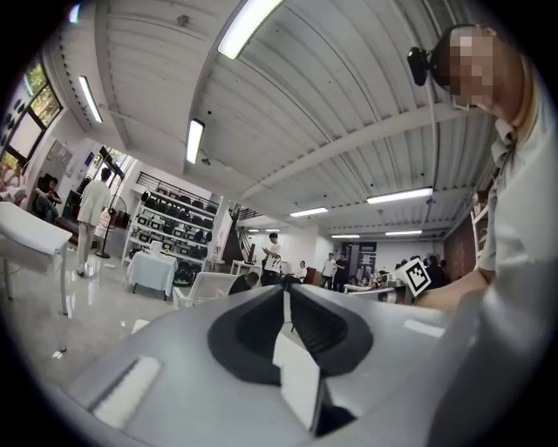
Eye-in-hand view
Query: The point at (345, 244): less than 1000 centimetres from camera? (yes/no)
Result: Yes
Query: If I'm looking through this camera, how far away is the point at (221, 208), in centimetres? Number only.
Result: 384
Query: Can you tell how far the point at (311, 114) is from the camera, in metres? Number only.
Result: 1.38
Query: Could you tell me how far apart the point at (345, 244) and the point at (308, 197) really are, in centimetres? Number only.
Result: 328
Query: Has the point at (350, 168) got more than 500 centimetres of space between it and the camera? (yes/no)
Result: No
